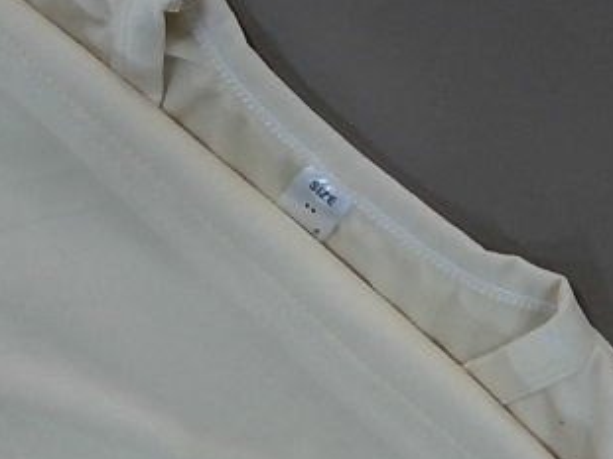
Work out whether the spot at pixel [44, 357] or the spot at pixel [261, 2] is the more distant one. spot at pixel [44, 357]
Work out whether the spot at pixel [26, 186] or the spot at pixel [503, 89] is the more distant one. spot at pixel [26, 186]
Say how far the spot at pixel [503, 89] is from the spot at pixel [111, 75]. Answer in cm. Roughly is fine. 13
